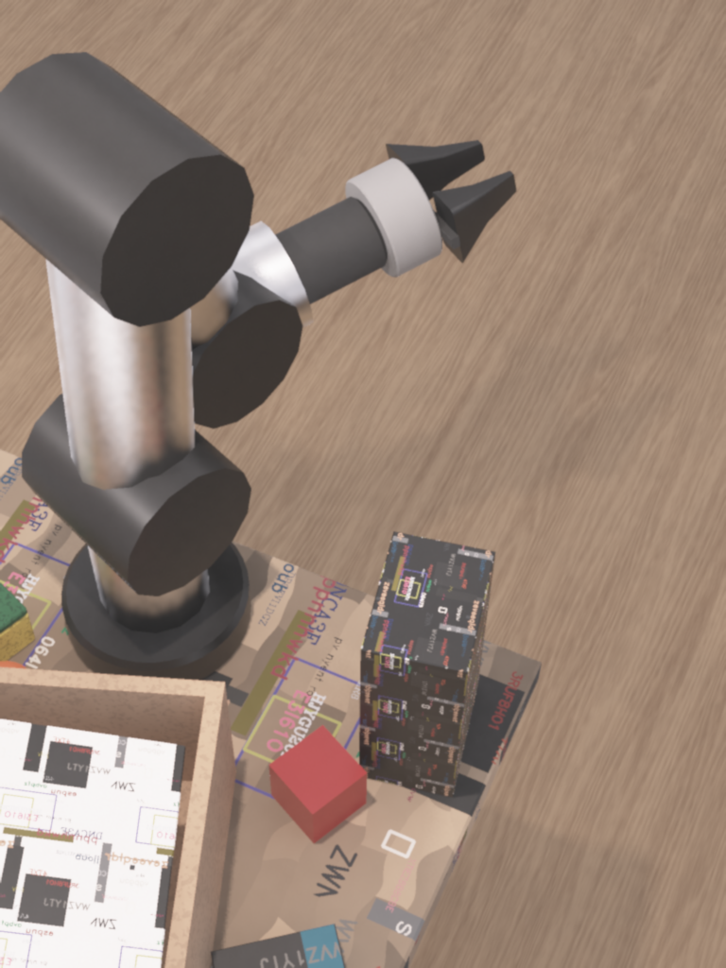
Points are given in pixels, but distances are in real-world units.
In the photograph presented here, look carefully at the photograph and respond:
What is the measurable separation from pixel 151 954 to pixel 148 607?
26.7cm

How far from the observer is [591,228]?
2.211 metres

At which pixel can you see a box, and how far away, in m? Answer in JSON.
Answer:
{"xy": [423, 662], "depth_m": 0.901}

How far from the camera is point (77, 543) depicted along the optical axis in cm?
114.8

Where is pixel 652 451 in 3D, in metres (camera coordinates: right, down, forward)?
(0.365, -0.041, 1.973)

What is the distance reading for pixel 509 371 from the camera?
2051 millimetres

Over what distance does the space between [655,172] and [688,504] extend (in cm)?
59.8

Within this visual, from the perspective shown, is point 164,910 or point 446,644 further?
point 446,644

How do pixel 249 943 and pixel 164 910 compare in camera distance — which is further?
pixel 249 943

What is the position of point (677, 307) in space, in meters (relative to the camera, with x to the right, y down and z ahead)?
(0.426, -0.239, 2.121)

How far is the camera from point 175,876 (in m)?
0.992

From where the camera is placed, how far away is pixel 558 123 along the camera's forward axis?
92.28 inches

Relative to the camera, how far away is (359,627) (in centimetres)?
110.7

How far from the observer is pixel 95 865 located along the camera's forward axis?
85.7 centimetres

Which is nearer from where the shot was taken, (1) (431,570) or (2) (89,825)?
(2) (89,825)

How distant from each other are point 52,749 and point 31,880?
8.3 cm

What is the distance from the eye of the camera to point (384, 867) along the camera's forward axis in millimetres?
1000

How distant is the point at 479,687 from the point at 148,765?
269 mm
